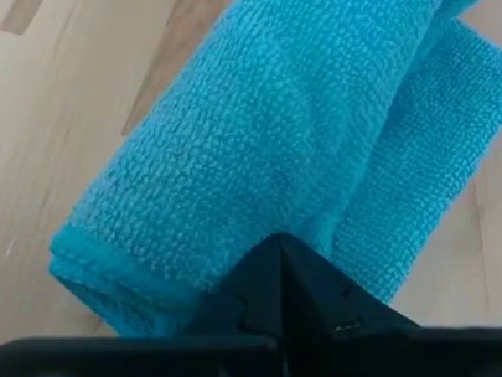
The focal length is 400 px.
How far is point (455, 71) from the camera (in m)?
0.134
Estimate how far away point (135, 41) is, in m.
0.136
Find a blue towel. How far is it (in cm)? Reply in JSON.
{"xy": [319, 129], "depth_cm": 10.9}
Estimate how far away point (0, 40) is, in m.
0.129
